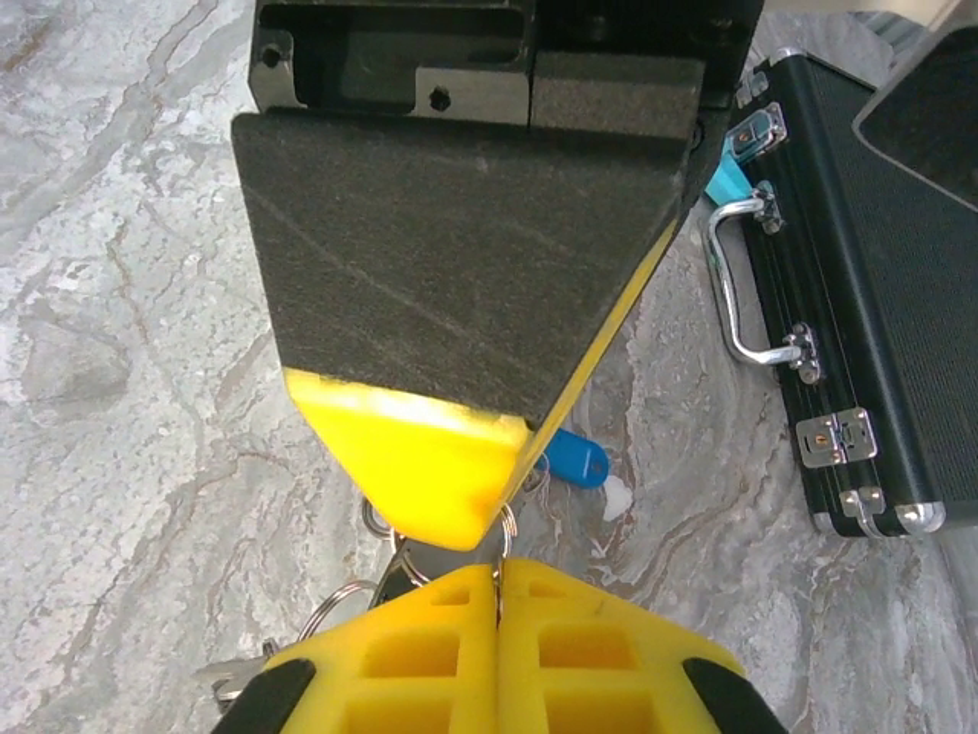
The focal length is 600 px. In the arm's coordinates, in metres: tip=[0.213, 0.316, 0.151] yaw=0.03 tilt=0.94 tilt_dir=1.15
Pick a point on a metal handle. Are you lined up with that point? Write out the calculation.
Metal handle: pixel (726, 291)
Where the gripper would land, going straight down: (295, 601)
Offset right in the picture ~ 0.228 m
Offset up in the picture ~ 0.168 m
Picture right, in the arm's axes = (cos(yaw), sin(yaw)) = (cos(0.03), sin(0.03)) = (1.000, 0.030)
Picture up, in the arm's axes = (-sin(yaw), cos(yaw)) = (-0.030, 1.000)
Move = offset right * picture right + offset up * picture up = 0.228 * (1.000, 0.030) + 0.168 * (-0.030, 1.000) = (0.223, 0.175) m
Target = tip + move = (0.213, 0.316) + (0.223, 0.175) = (0.436, 0.491) m
Distance to move = sqrt(0.223**2 + 0.175**2) = 0.283 m
Lined up (within 0.02 m)? 0.283 >= 0.02, so no
